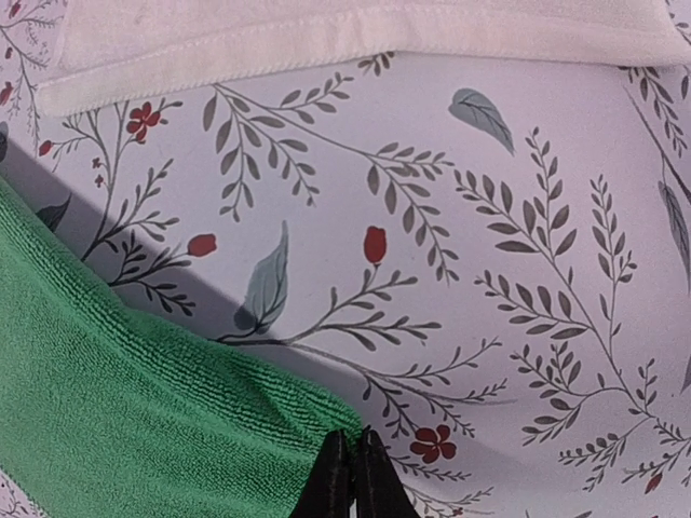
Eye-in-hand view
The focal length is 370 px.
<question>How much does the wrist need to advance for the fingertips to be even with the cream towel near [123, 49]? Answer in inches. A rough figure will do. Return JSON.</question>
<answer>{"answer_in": 2}</answer>
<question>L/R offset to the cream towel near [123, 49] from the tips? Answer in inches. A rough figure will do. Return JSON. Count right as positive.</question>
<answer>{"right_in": -3}</answer>
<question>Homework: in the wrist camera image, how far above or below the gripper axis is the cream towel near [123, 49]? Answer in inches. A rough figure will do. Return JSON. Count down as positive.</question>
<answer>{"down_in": -4}</answer>
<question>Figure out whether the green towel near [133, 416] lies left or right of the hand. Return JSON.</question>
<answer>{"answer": "left"}</answer>
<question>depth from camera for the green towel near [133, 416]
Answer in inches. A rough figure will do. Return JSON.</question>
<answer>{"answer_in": 4}</answer>
